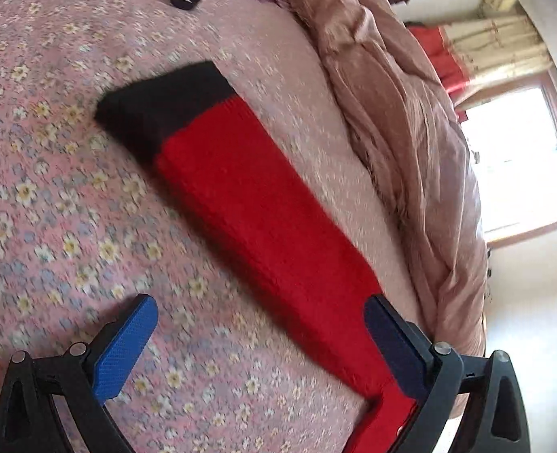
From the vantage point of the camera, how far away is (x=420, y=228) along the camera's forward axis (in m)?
0.371

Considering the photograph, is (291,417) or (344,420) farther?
(344,420)

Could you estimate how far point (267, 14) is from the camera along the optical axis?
276mm

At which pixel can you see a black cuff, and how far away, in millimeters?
(164, 107), 110 millimeters

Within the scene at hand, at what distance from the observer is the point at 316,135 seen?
0.894 ft

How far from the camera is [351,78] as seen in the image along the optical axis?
1.079 feet

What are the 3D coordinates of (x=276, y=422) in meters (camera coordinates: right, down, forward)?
(0.001, 0.143, 0.140)

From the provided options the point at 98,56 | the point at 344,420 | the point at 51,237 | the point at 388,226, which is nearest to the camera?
the point at 51,237

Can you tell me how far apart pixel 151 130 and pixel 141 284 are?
74 millimetres

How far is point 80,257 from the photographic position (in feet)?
0.260

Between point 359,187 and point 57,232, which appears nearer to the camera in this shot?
point 57,232

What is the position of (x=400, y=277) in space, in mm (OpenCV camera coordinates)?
(230, 95, 423)

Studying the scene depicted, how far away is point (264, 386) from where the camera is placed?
0.465 ft

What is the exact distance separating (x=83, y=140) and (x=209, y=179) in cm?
7.0

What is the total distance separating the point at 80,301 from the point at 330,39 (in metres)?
0.489

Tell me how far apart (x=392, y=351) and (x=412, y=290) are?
1.480 feet

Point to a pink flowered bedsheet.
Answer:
(38, 215)

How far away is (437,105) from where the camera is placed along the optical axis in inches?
13.65

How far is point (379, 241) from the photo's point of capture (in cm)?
36.0
